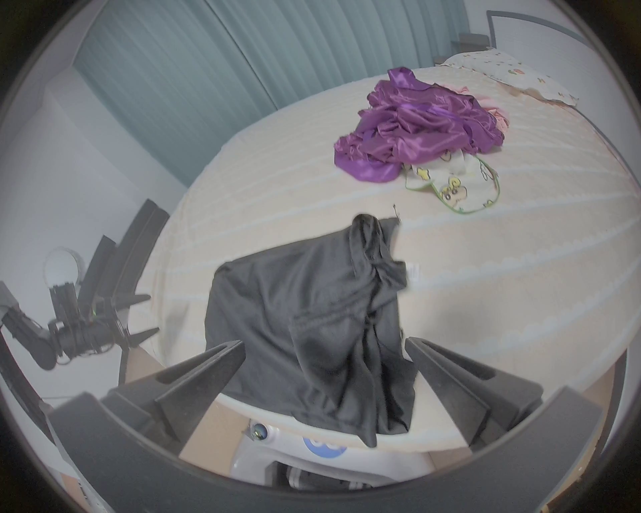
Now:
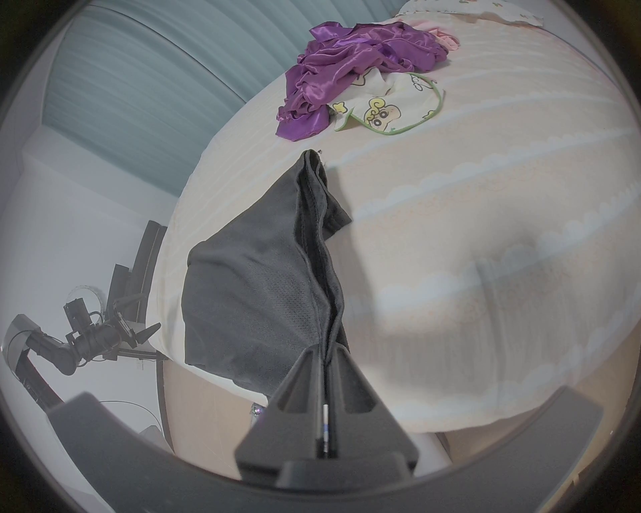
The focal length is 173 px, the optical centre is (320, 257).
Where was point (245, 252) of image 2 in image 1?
[319, 290]
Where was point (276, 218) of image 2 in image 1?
[360, 266]
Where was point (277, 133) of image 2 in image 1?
[336, 163]
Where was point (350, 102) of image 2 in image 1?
[433, 172]
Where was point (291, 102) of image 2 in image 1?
[372, 146]
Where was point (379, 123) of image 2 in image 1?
[448, 198]
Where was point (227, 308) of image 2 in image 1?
[289, 342]
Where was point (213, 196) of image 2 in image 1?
[246, 203]
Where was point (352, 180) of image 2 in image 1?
[427, 246]
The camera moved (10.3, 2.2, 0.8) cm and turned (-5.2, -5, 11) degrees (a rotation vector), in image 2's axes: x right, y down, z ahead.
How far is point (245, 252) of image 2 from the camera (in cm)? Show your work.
In image 1: (319, 290)
Lens distortion: small
Corrected for the turn = (319, 290) rotated by (5.2, 5, -11) degrees = (339, 272)
Disparity in x = 339 - 245 = 94 px
Pixels from centre = 339 - 320 = 19 px
Depth = (focal length * move right - pixels from centre * move ahead) / disparity = (173 * 10.3 - 19 * 0.8) / 94 = (1781.9 - 15.2) / 94 = 1766.7 / 94 = 18.8 cm
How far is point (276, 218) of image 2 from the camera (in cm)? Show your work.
In image 1: (360, 266)
Lens distortion: small
Corrected for the turn = (360, 266) rotated by (5.2, 5, -11) degrees = (376, 241)
Disparity in x = 376 - 276 = 100 px
Pixels from centre = 376 - 320 = 56 px
Depth = (focal length * move right - pixels from centre * move ahead) / disparity = (173 * 10.3 - 56 * 0.8) / 100 = (1781.9 - 44.8) / 100 = 1737.1 / 100 = 17.4 cm
